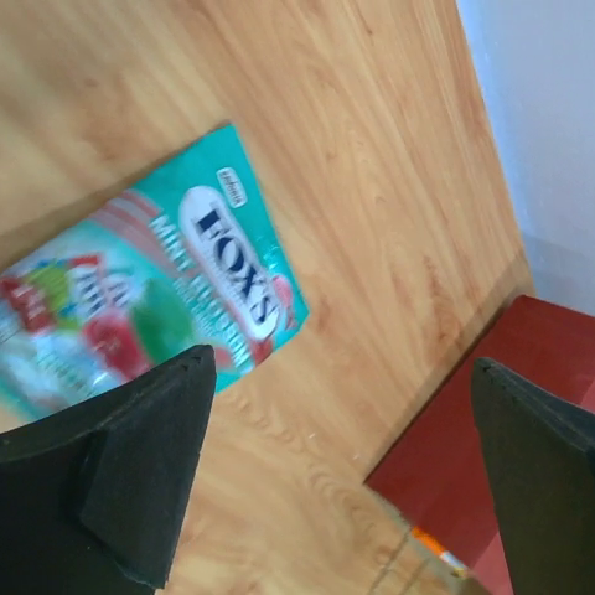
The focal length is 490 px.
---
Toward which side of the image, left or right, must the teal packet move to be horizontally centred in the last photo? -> right
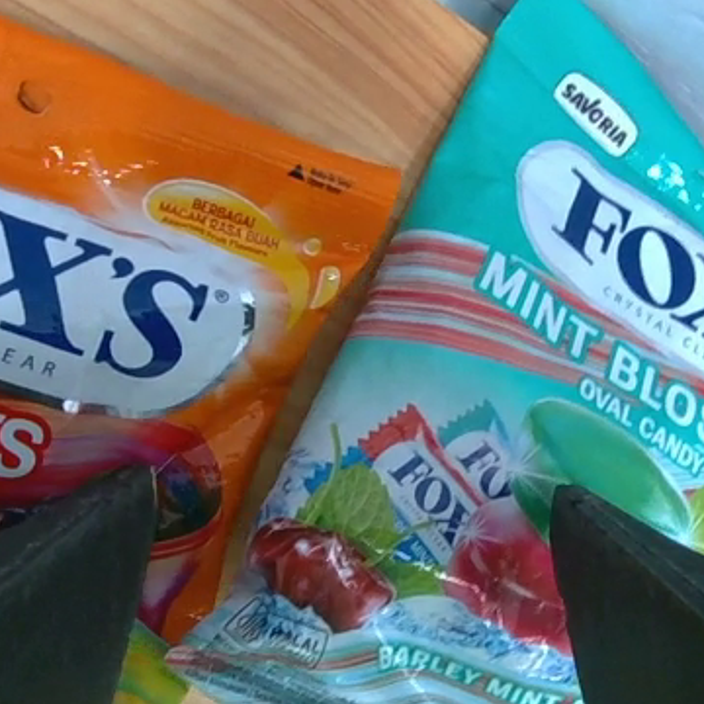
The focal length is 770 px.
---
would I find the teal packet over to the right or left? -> right
